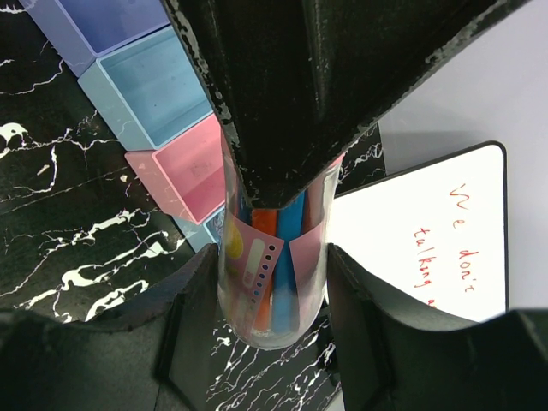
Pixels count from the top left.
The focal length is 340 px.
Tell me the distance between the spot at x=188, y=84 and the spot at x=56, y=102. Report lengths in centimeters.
It comes to 12.3 cm.
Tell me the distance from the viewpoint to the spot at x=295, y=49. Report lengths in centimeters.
It's 6.7 cm away.
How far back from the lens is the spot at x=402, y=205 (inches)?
18.1 in or so.
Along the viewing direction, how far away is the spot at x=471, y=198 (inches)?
18.6 in, roughly.
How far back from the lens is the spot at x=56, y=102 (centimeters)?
Roughly 27.8 cm from the viewpoint.
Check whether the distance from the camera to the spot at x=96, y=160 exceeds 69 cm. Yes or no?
no
